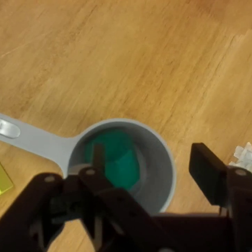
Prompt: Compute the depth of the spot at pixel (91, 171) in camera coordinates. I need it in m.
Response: 0.122 m

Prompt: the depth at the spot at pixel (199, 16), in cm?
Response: 29.3 cm

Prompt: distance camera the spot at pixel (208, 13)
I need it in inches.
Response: 11.7 in

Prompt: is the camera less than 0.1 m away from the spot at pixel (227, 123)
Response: nope

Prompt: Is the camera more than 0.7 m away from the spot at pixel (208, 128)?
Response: nope

